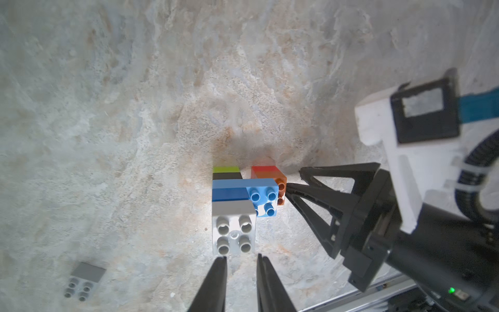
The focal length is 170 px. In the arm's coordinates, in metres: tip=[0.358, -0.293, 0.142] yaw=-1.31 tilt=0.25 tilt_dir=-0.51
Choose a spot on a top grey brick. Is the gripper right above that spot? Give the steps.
Top grey brick: at (233, 232)
Spot straight below the gripper: (236, 233)
Offset right in the image ≈ -0.002 m
Offset up in the image ≈ 0.001 m
Image right, in the arm's axes = (cos(yaw), sin(yaw)) = (cos(-1.31), sin(-1.31)) = (0.258, -0.966)
Image up, in the arm's axes = (-sin(yaw), cos(yaw)) = (0.966, 0.258)
Move = offset right · image right + offset up · image up = -0.002 · (0.258, -0.966) + 0.001 · (0.966, 0.258) = (0.000, 0.002) m
Target = tip + move = (0.358, -0.293) + (0.000, 0.002) = (0.358, -0.291) m
Length of the move = √(0.000² + 0.002²) = 0.002 m
Lined up (within 0.02 m)? 0.002 < 0.02, so yes
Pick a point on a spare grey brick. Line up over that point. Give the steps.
Spare grey brick: at (85, 278)
Spot straight below the gripper: (236, 233)
Offset right in the image ≈ -0.171 m
Offset up in the image ≈ -0.107 m
Image right, in the arm's axes = (cos(yaw), sin(yaw)) = (cos(-1.31), sin(-1.31)) = (0.258, -0.966)
Image up, in the arm's axes = (-sin(yaw), cos(yaw)) = (0.966, 0.258)
Move = offset right · image right + offset up · image up = -0.171 · (0.258, -0.966) + (-0.107) · (0.966, 0.258) = (-0.147, 0.138) m
Target = tip + move = (0.358, -0.293) + (-0.147, 0.138) = (0.211, -0.155) m
Length of the move = √((-0.147)² + 0.138²) = 0.202 m
Lined up to begin with (within 0.02 m)? 0.202 ≥ 0.02, so no
